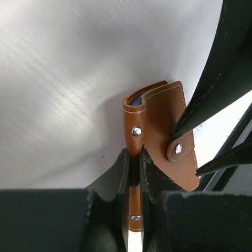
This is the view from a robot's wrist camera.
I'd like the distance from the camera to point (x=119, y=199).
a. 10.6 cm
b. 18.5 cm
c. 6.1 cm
c. 6.1 cm
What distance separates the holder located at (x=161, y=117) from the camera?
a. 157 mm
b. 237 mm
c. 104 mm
a. 157 mm
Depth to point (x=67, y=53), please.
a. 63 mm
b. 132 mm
b. 132 mm
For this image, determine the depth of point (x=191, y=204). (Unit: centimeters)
3.1 cm.
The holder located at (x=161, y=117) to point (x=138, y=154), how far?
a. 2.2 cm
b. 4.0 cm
b. 4.0 cm
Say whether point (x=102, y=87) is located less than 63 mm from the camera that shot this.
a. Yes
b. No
b. No
